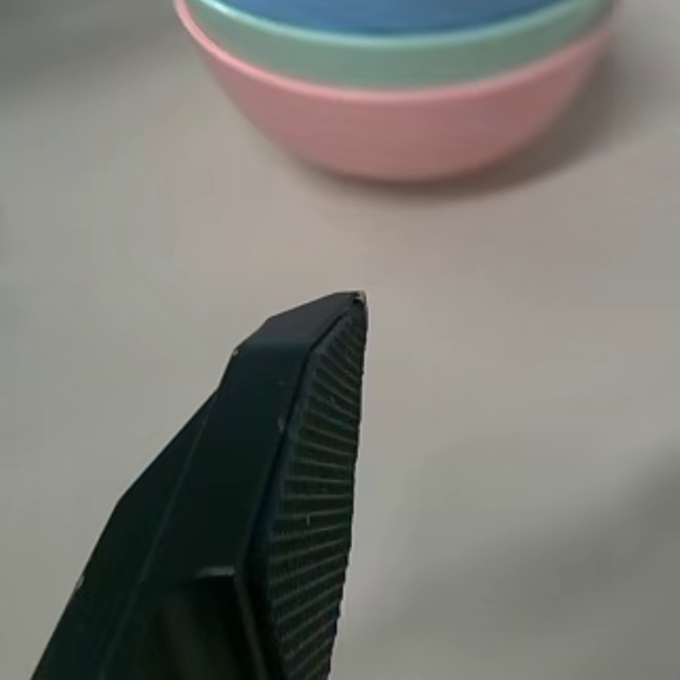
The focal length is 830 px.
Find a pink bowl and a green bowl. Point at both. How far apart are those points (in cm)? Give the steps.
Pink bowl: pixel (428, 133), depth ≈ 20.9 cm
Green bowl: pixel (474, 53), depth ≈ 19.3 cm
Offset across the image ≈ 2.0 cm
Depth offset = 20.9 - 19.3 = 1.6 cm
Distance = √(offset across the image² + depth offset²) = √(2.0² + 1.6²) = 2.6 cm
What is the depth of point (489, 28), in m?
0.192
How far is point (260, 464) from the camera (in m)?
0.063
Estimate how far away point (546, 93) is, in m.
0.213
